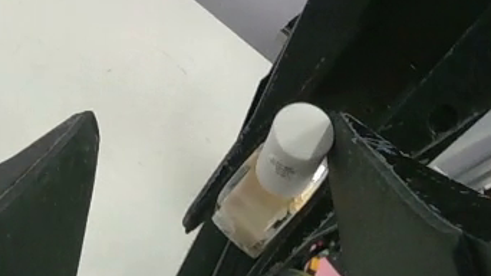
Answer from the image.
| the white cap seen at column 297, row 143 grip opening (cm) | 1.5 |
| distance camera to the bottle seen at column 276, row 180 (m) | 0.153 |
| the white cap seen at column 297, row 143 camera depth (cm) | 14.1 |
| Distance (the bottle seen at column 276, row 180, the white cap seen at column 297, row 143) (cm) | 1.7 |
